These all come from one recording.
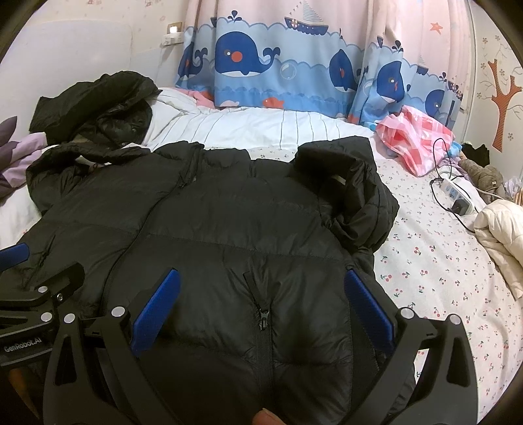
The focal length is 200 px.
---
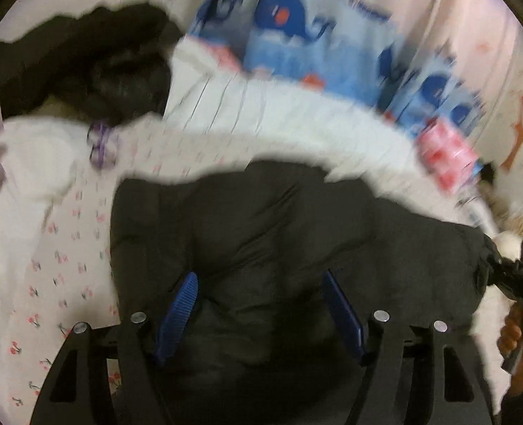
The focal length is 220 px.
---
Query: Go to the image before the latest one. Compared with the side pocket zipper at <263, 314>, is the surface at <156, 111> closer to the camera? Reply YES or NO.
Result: NO
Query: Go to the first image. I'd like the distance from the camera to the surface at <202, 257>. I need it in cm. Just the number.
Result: 19.8
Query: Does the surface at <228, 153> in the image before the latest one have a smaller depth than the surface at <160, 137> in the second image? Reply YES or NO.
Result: NO
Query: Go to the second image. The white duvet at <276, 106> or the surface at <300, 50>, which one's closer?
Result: white duvet at <276, 106>
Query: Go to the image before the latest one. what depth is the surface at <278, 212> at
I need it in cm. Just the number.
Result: 28.1
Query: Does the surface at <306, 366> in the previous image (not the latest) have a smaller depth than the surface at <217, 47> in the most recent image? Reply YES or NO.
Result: YES
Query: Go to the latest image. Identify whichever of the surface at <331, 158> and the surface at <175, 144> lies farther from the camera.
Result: surface at <331, 158>
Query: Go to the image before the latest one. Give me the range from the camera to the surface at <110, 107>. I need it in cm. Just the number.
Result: 46.2
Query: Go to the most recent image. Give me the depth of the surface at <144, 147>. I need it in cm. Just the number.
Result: 32.1
